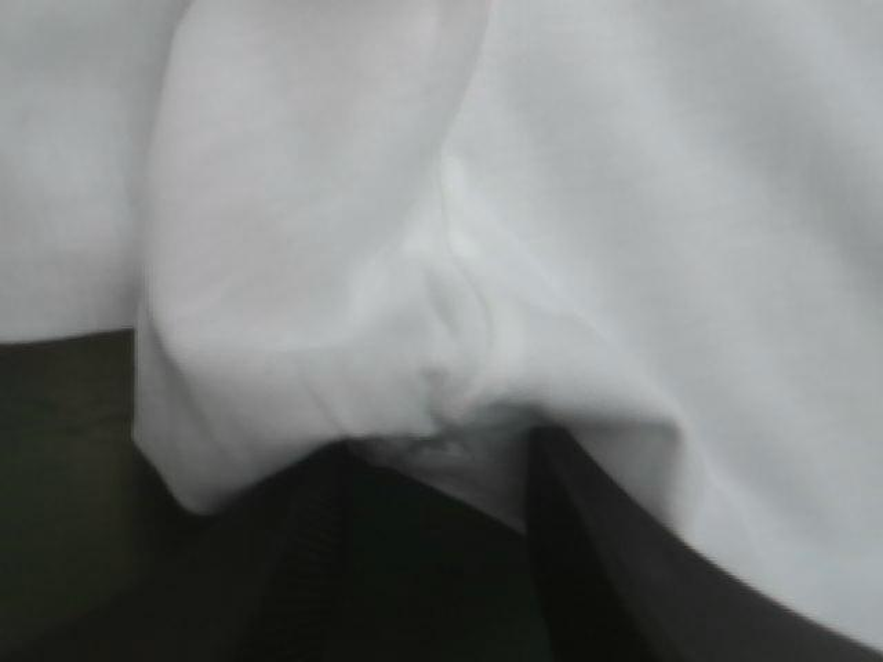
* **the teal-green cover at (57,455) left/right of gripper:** left
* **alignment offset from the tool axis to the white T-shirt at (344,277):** left: 0.02 metres, up: 0.04 metres
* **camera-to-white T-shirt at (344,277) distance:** 0.11 metres
